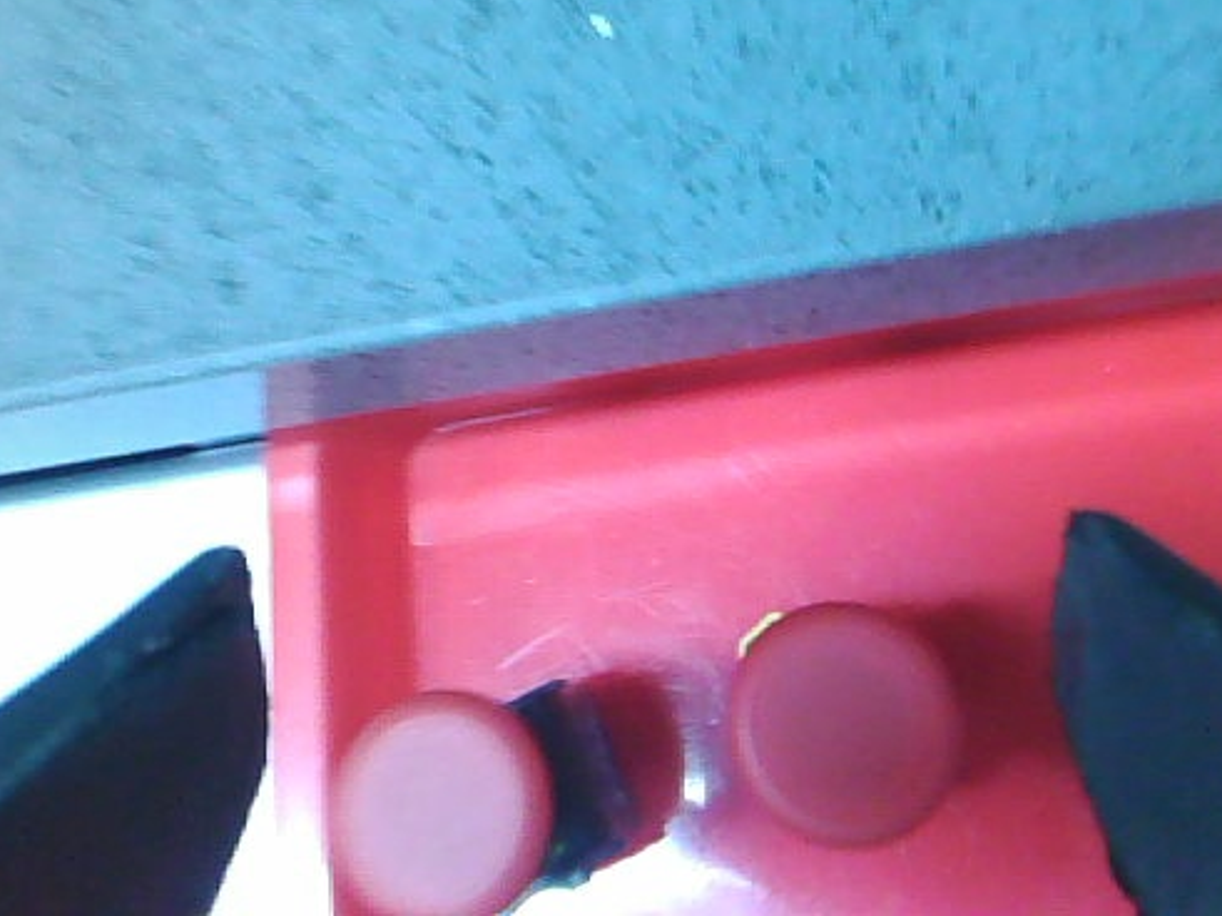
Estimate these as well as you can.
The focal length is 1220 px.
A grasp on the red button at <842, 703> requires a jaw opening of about 3.5 centimetres.
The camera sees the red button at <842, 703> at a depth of 19.2 centimetres.
